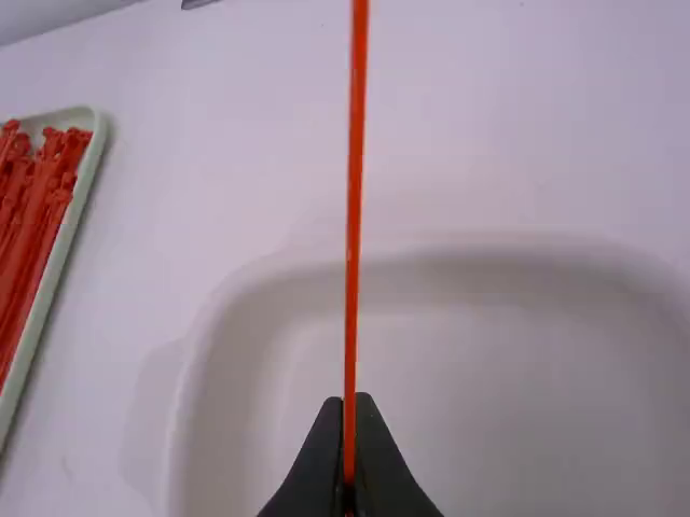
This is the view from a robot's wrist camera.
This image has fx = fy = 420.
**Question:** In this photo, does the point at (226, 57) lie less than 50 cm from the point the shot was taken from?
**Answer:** Yes.

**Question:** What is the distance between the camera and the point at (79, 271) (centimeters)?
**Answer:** 28.1 cm.

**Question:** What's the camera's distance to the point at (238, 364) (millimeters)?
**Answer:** 198 mm.

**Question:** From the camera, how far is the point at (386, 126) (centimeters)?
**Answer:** 23.7 cm.

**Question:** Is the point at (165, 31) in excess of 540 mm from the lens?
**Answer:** No.

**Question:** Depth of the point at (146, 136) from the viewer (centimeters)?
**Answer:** 30.7 cm.

